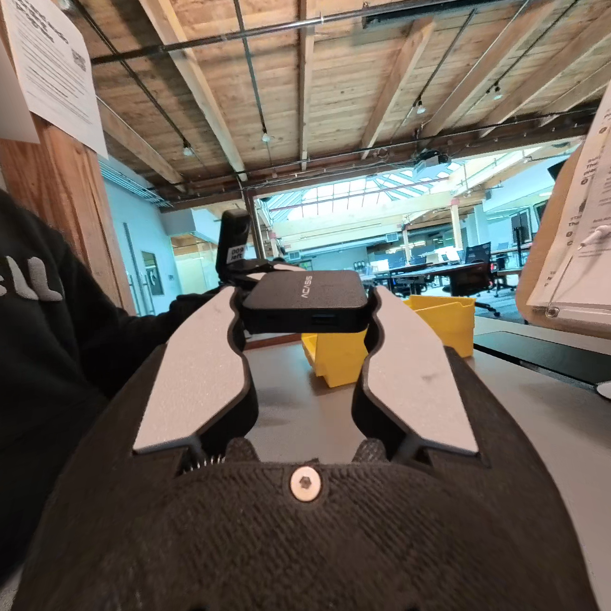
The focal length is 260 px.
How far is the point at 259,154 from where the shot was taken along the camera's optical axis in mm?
4748

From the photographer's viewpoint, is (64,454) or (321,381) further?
(321,381)

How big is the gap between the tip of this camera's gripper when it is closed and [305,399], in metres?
0.302

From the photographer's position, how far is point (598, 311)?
0.732ft

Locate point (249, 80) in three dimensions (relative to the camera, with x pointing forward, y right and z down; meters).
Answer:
(3.117, -0.679, -2.730)

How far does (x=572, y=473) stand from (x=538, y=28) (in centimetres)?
525.5

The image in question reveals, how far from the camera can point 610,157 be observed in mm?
267

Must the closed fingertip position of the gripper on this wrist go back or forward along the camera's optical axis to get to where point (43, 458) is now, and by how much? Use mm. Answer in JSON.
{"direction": "forward", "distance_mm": 90}

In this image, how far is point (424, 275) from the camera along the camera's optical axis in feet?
10.685

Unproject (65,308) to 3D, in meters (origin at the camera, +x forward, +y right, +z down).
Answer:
(0.312, -0.293, 0.004)

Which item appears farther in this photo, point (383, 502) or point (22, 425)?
point (22, 425)

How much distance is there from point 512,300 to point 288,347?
471.3 cm

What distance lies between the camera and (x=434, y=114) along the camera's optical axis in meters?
4.522

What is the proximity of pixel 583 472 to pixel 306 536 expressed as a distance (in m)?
0.276

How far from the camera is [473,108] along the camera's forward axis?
4501mm

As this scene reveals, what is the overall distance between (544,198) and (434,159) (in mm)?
2316

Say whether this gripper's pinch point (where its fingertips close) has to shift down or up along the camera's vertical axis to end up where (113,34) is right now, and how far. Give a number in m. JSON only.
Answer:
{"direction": "up", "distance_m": 2.472}

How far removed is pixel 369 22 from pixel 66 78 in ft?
8.596

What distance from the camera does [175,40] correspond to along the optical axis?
2.227 m

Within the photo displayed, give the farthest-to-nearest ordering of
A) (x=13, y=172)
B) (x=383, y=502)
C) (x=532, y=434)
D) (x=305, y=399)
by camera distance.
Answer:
(x=13, y=172)
(x=305, y=399)
(x=532, y=434)
(x=383, y=502)

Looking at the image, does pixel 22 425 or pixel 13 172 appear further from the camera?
pixel 13 172

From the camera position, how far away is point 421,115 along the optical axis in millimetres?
4503

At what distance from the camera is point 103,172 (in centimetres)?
354.1

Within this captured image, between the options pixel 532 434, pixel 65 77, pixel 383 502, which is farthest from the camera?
pixel 65 77

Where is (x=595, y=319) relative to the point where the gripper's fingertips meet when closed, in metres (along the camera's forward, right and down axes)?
(0.077, 0.250, 0.020)

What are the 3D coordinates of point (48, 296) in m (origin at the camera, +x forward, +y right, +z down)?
(0.285, -0.286, -0.010)

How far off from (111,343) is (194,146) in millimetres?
4832
